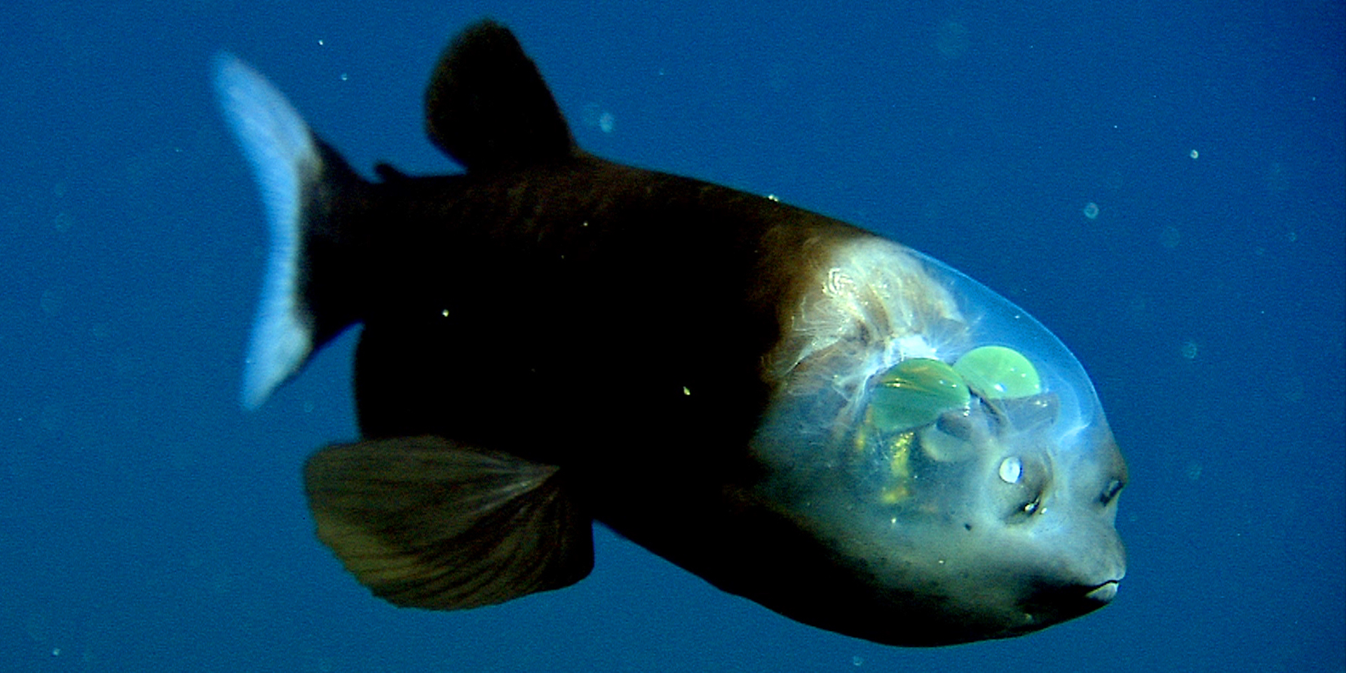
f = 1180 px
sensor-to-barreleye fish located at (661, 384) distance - 6.2 in
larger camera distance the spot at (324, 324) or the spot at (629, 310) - the spot at (324, 324)
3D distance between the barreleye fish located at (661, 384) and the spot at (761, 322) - 0.6 in
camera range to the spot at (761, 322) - 6.0 in
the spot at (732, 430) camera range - 6.0 in
